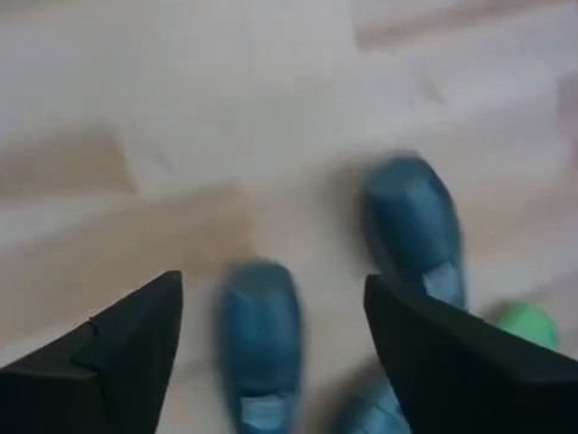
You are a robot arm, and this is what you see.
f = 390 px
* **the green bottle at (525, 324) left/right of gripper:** right
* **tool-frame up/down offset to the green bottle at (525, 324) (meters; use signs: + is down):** 0.094
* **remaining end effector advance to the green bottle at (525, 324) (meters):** 0.118
